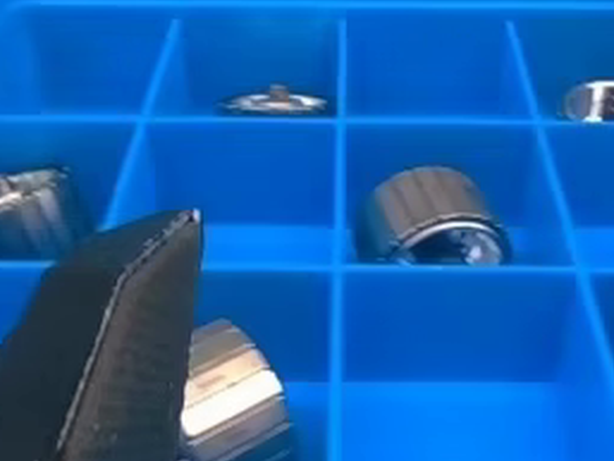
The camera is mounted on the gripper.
the spot at pixel (481, 41) distance from lens (mm) ... 280
farther one between the roller at (230, 404) and the spot at pixel (278, 13) ... spot at pixel (278, 13)
the spot at pixel (142, 263) camera range (mm) ... 84
the spot at pixel (199, 146) camera distance (mm) ... 250
nearest to cam (the spot at pixel (252, 414)|the spot at pixel (424, 306)) ... spot at pixel (252, 414)
line length the roller at (230, 404) to the spot at pixel (278, 13) (mm) ... 144
